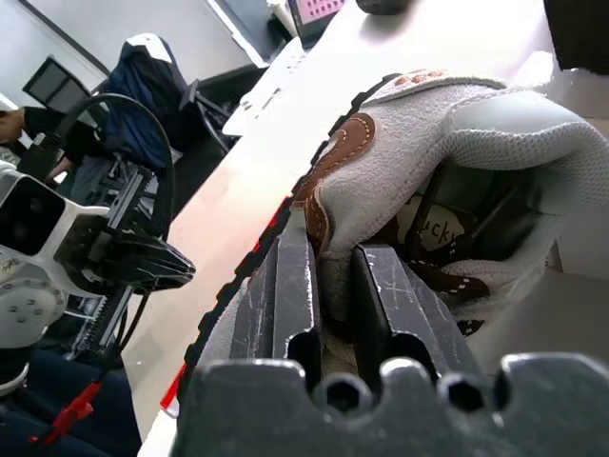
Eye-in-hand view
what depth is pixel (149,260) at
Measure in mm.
approx. 239 mm
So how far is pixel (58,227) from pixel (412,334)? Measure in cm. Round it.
approx. 24 cm
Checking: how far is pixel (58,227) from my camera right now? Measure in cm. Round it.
approx. 23 cm
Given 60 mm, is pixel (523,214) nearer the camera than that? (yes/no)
no
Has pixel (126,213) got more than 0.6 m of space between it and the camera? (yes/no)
no
